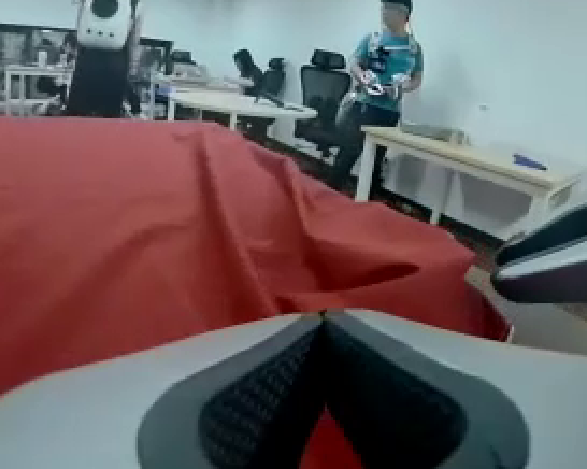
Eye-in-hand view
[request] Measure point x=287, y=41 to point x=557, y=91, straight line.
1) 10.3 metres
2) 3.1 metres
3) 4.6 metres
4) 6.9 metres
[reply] 2
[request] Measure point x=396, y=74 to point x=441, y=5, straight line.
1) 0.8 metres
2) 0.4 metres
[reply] 1
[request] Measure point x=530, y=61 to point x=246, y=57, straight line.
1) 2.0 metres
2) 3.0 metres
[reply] 2
